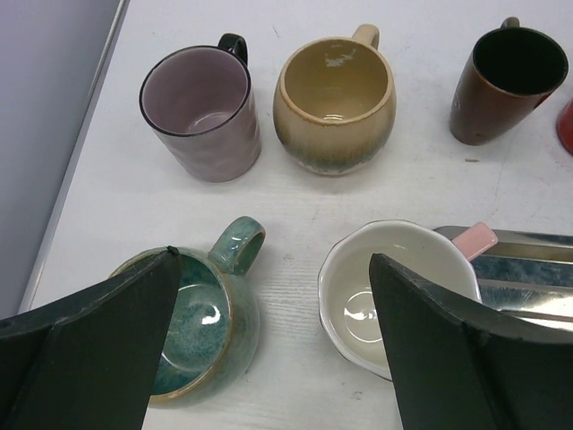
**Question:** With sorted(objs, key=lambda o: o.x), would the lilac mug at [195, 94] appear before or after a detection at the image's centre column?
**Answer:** Before

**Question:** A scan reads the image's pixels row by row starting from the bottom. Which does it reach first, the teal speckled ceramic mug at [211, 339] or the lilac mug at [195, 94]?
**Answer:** The teal speckled ceramic mug

